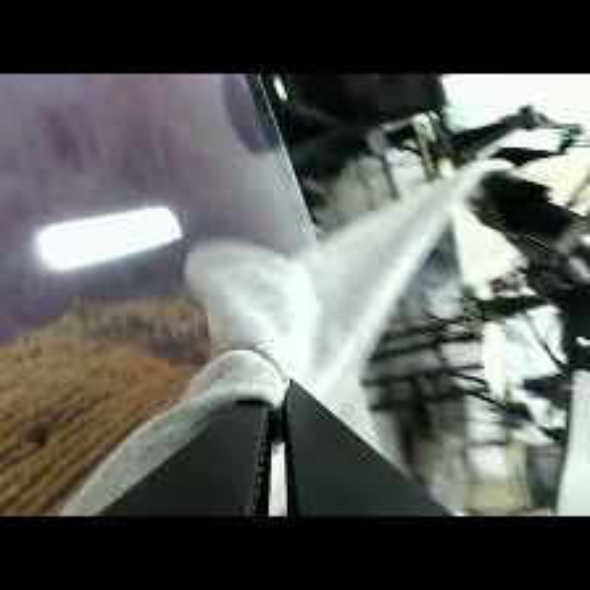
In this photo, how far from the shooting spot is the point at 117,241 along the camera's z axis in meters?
0.732

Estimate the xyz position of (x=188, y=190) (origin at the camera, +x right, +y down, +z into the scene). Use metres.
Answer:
(-0.123, -0.161, 0.897)

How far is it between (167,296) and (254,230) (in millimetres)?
296

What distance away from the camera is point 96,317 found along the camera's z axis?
0.665 m

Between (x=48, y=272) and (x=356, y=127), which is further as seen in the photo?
(x=356, y=127)

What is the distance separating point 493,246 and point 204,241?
1.727 meters

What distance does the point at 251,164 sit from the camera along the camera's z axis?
1.096m

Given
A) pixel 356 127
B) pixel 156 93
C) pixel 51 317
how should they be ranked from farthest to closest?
pixel 356 127 → pixel 156 93 → pixel 51 317

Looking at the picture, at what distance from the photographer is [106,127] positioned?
2.549 feet

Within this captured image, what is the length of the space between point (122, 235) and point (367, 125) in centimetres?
130.0

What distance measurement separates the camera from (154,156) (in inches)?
33.34

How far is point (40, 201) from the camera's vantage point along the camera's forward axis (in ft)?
2.111

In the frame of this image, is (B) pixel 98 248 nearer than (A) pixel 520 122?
Yes

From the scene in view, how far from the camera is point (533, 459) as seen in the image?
9.435 ft

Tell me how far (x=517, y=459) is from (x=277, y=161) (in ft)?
6.828

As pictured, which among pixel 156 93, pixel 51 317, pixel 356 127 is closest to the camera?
pixel 51 317

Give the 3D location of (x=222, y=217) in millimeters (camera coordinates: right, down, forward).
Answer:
(-80, -133, 964)

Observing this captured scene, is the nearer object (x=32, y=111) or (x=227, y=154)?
(x=32, y=111)

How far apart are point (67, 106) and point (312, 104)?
4.098ft

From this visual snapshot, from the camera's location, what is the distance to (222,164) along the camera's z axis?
3.302ft

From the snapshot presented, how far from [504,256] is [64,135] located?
201.1 centimetres

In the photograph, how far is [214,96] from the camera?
1052 millimetres

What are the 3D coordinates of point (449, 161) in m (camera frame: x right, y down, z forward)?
(0.657, -0.537, 2.383)
